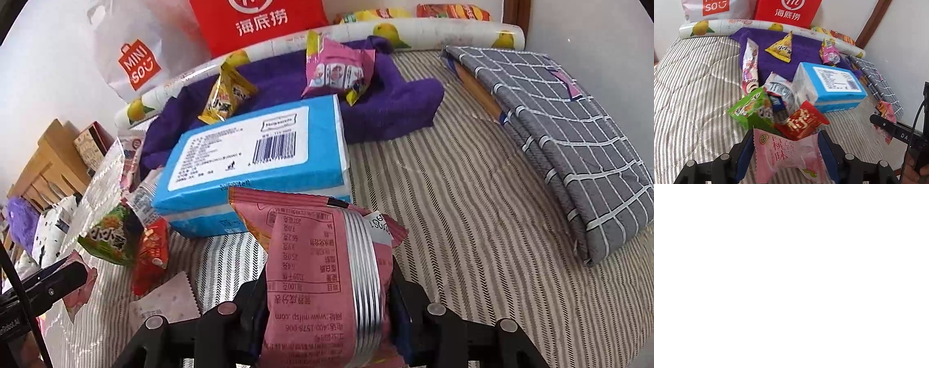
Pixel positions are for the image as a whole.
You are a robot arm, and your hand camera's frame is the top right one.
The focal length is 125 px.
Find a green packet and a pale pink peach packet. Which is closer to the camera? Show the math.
Green packet: pixel (752, 107), depth ≈ 14.6 cm
Pale pink peach packet: pixel (787, 158), depth ≈ 10.1 cm
Comparison: 10.1 < 14.6
Answer: pale pink peach packet
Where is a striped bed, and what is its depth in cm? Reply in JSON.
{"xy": [688, 81], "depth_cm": 19.1}
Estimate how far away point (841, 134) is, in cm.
22.8
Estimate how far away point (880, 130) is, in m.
0.188
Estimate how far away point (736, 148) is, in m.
0.082
